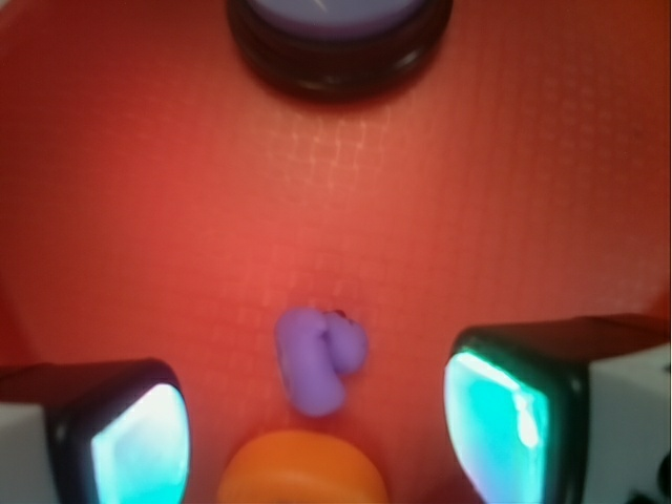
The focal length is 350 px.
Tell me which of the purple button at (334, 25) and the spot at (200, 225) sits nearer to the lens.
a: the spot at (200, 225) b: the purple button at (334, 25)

b

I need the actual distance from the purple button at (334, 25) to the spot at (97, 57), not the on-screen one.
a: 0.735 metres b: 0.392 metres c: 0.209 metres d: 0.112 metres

d

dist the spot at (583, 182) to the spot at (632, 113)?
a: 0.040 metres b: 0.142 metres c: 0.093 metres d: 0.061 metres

a

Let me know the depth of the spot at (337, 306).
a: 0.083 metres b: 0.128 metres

b

